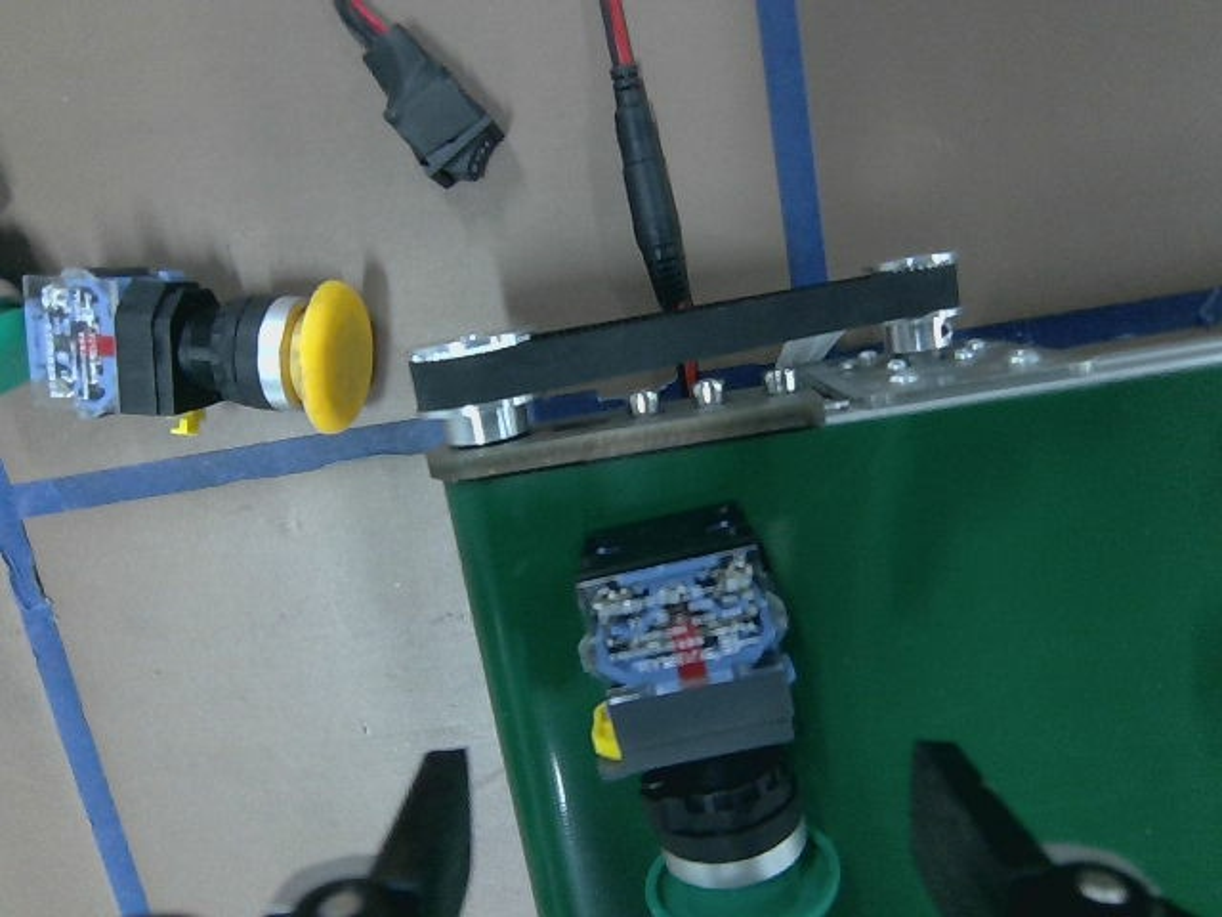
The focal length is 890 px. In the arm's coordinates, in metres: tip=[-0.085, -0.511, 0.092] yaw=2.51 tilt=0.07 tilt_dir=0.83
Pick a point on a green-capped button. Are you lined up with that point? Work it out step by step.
Green-capped button: at (688, 698)
Where the gripper would land: (681, 749)
Error right in the image ≈ 0.002 m
Error up in the image ≈ 0.011 m
Image right, in the arm's axes = (cos(yaw), sin(yaw)) = (cos(2.51), sin(2.51)) = (-0.807, 0.590)
Image up, in the arm's axes = (-sin(yaw), cos(yaw)) = (-0.590, -0.807)
Move = error right × image right + error up × image up = 0.002 × (-0.807, 0.590) + 0.011 × (-0.590, -0.807) = (-0.008, -0.008) m
Target = tip + move = (-0.085, -0.511) + (-0.008, -0.008) = (-0.093, -0.519) m
Length of the move = √((-0.008)² + (-0.008)²) = 0.011 m
Lined up (within 0.02 m)? 0.011 < 0.02, so yes
